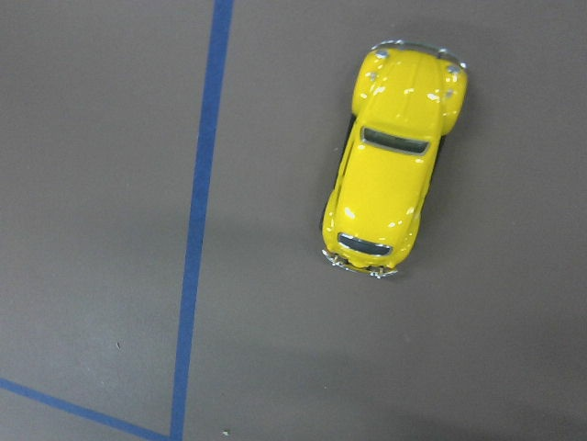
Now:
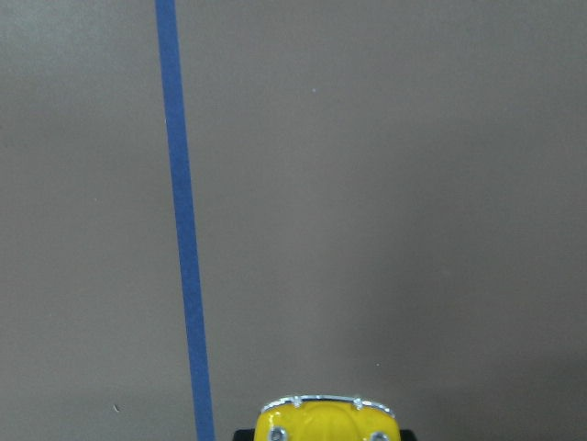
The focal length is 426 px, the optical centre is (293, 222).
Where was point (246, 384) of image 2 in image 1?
[217, 377]
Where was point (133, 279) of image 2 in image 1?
[138, 277]
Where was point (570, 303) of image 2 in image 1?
[508, 397]
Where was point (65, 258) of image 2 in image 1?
[85, 247]
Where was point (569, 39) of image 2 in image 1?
out of view
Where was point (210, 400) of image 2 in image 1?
[187, 379]
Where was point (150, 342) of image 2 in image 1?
[146, 326]
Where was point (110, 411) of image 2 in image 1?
[110, 365]
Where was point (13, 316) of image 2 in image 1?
[42, 278]
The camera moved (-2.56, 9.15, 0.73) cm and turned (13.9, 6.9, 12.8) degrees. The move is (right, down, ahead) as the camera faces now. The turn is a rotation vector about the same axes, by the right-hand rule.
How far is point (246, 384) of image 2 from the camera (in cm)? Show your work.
In image 1: (217, 377)
Lens distortion: small
Without the rotation = (217, 377) rotated by (-13.9, -6.9, -12.8) degrees = (204, 536)
Parallax in y = 536 − 384 = 152 px
Pixels from centre = 536 − 222 = 314 px
Depth = (focal length × move down − pixels from centre × move ahead) ÷ parallax = (426 × 9.15 − 314 × 0.73) ÷ 152 = (3897.9 − 229.22) ÷ 152 = 3668.68 ÷ 152 = 24.1 cm
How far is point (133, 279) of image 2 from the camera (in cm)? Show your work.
In image 1: (138, 277)
Lens distortion: small
Without the rotation = (138, 277) rotated by (-13.9, -6.9, -12.8) degrees = (93, 438)
Parallax in y = 438 − 279 = 159 px
Pixels from centre = 438 − 222 = 216 px
Depth = (focal length × move down − pixels from centre × move ahead) ÷ parallax = (426 × 9.15 − 216 × 0.73) ÷ 159 = (3897.9 − 157.68) ÷ 159 = 3740.22 ÷ 159 = 23.5 cm
